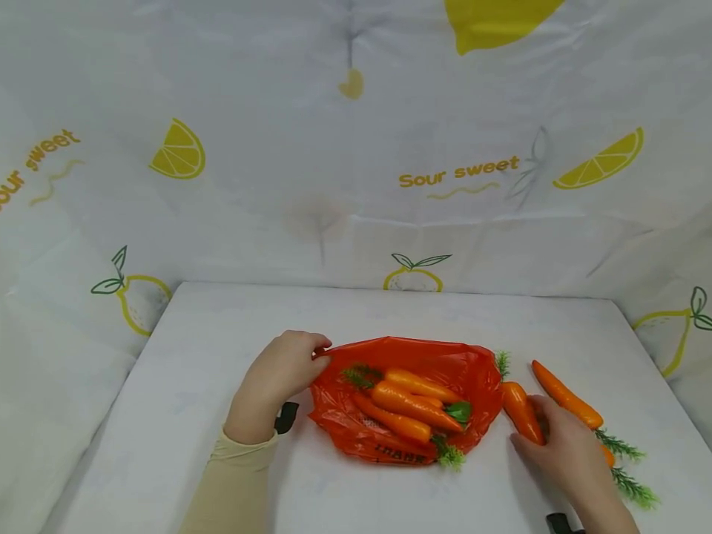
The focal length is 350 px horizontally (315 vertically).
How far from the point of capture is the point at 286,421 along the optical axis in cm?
49.2

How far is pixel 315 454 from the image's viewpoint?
53.4 centimetres

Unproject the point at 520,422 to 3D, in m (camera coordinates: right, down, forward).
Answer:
(0.273, 0.286, 0.567)

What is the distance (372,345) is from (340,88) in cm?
40.8

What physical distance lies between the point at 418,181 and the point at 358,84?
0.548 ft

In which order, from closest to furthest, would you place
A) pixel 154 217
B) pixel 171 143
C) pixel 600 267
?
pixel 171 143 < pixel 154 217 < pixel 600 267

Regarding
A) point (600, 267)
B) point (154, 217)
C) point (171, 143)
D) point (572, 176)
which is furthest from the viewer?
point (600, 267)

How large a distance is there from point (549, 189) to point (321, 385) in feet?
1.619

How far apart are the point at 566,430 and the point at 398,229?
41.5 centimetres

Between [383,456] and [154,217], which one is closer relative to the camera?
[383,456]

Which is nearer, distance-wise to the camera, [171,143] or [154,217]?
[171,143]

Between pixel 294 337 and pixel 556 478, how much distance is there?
0.408m

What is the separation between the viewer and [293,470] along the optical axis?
20.60 inches

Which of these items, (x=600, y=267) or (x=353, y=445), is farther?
(x=600, y=267)

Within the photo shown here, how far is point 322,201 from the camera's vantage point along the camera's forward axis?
22.49 inches

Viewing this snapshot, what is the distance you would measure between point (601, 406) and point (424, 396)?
343mm

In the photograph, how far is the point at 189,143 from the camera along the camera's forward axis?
18.79 inches

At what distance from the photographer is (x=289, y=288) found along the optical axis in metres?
0.816

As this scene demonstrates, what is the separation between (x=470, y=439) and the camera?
516mm

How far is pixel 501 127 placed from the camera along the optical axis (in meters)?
0.439

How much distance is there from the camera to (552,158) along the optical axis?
1.627ft

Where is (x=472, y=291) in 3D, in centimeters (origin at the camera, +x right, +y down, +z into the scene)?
(25.8, 6.1, 76.2)

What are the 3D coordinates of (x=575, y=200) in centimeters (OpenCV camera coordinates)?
(36.1, -12.1, 56.0)
